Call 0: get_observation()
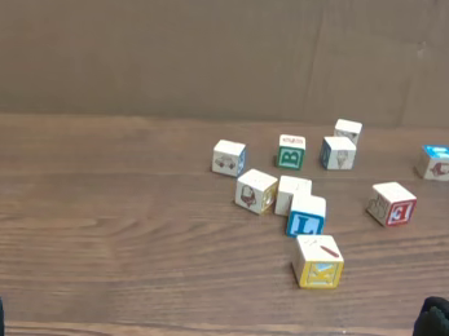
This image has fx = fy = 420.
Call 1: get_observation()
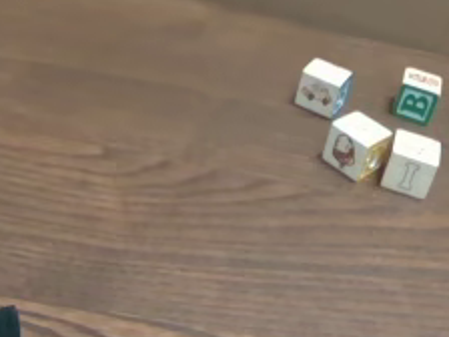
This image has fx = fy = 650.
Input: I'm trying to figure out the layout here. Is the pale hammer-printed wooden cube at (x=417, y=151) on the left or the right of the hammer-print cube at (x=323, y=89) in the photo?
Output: Right.
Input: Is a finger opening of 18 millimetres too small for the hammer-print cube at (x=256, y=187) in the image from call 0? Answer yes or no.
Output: Yes.
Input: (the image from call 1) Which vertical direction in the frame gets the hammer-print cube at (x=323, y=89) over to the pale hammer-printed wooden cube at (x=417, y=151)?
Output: Down.
